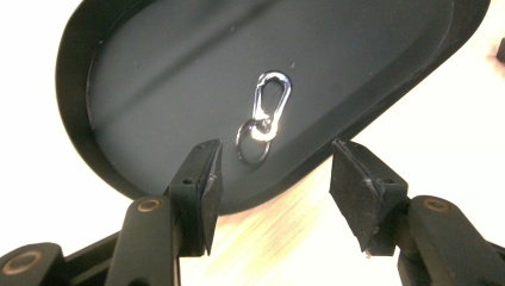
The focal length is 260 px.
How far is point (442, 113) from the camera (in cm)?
19.1
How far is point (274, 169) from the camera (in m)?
0.170
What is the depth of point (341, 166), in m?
0.093
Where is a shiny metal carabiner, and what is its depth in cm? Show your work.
Position in the image: (263, 134)
Edge pixels: (258, 140), (278, 71)
Span in the image = sqrt((278 - 258)^2 + (140 - 71)^2) = 72 px
Real span: about 4.9 cm
Depth = focal length * real span / span in the image = 260 * 4.9 / 72 = 17.7 cm
